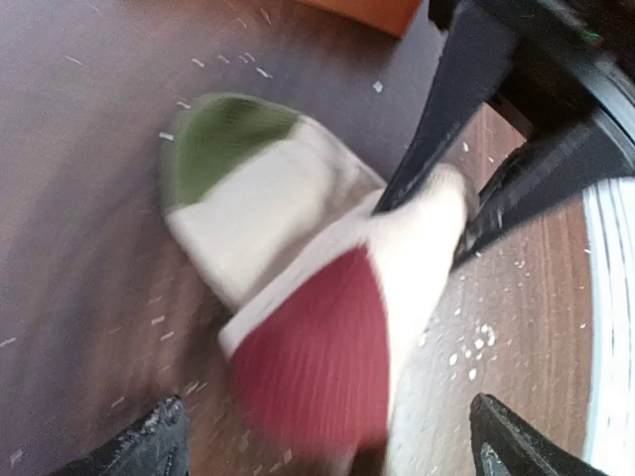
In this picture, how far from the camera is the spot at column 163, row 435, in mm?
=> 76
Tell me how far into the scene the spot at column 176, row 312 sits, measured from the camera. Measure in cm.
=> 11.7
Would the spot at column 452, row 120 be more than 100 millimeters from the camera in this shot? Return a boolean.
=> false
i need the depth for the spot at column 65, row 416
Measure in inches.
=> 3.6
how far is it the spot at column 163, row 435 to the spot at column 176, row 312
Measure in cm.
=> 5.1
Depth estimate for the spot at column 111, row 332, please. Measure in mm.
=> 108
